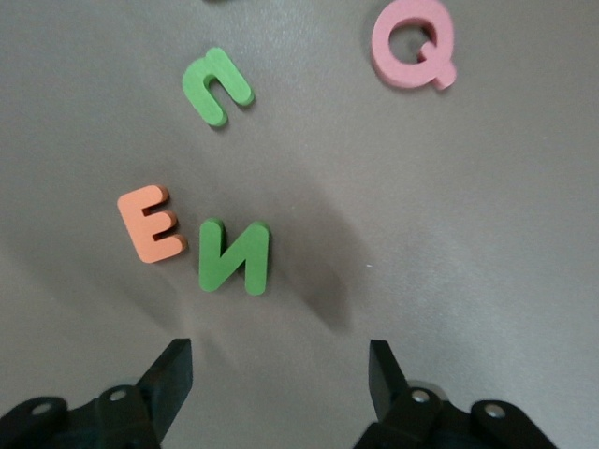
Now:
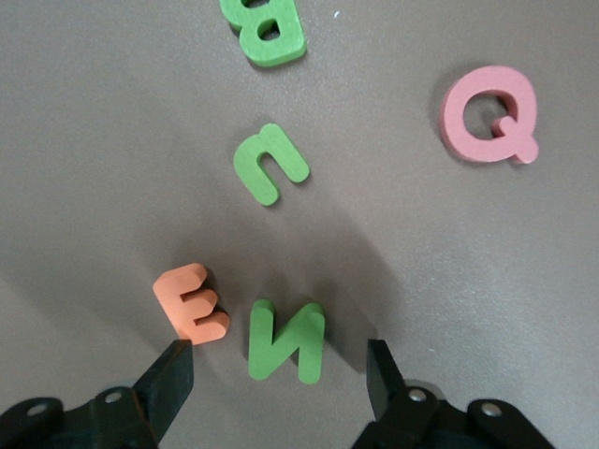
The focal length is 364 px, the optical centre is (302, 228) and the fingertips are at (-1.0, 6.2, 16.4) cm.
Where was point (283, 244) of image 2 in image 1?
[231, 165]
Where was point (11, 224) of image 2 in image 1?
out of view
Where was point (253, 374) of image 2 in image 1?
[203, 286]
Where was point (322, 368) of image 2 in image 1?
[268, 282]
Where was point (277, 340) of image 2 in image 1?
[225, 252]
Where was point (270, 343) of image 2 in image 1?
[219, 256]
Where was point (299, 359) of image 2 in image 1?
[246, 271]
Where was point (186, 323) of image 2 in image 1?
[146, 238]
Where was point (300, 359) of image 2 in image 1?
[247, 271]
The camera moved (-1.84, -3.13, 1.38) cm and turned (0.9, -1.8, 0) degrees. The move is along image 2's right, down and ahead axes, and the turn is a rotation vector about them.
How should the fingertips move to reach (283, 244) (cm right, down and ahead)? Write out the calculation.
Same point in image 1: (231, 165)
Lens distortion: small
Without the rotation = (231, 165) rotated by (-0.9, 1.8, 0) degrees = (243, 171)
Disparity in y = 171 - 244 = -73 px
Pixels from centre = 171 - 228 = -57 px
Depth = (focal length · move down - pixels from centre · move ahead) / disparity = (364 · (-3.13) - (-57) · 1.38) / (-73) = (-1139.32 - (-78.66)) / (-73) = -1060.66 / (-73) = 14.5 cm
Right of the camera = (x - centre x) · depth / focal length = (283 - 302) · 14.5 / 364 = -0.8 cm
Down from the camera = (y - centre y) · depth / focal length = (244 - 228) · 14.5 / 364 = 0.6 cm
From the fingertips = (right, down, depth) - fingertips = (-0.8, 0.6, 14.5) - (-1.0, 6.2, 16.4) = (0.2, -5.6, -1.9) cm
Between the fingers? no
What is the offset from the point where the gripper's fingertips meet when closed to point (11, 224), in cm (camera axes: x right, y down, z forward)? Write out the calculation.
Same point in image 1: out of view, so can't triangulate
Depth ≈ 14.8 cm
Right of the camera ≈ -12.0 cm
Down from the camera ≈ -0.2 cm
From the fingertips = (right, down, depth) - fingertips = (-12.0, -0.2, 14.8) - (-1.0, 6.2, 16.4) = (-11.0, -6.4, -1.6) cm
Between the fingers? no
